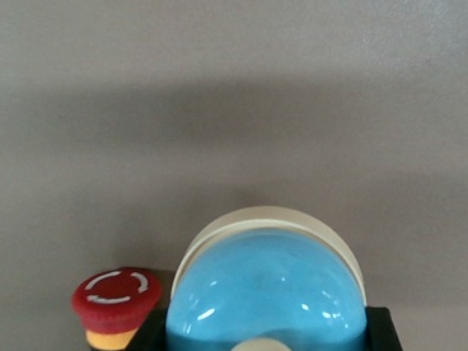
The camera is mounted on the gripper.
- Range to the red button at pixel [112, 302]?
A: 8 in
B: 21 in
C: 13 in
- A: 8 in
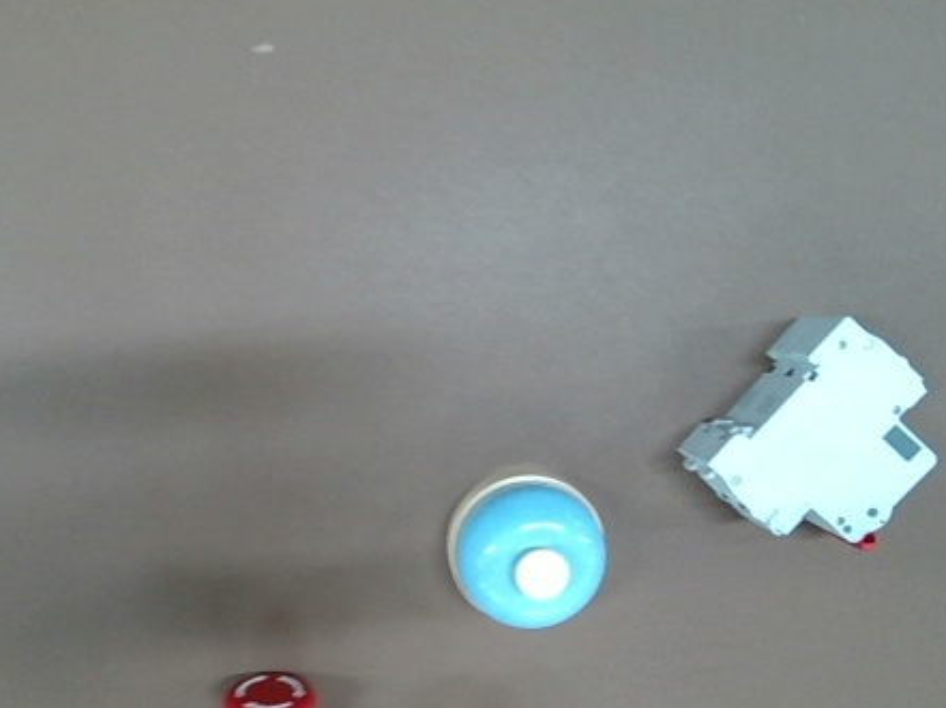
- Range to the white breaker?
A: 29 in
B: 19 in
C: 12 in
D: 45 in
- C: 12 in
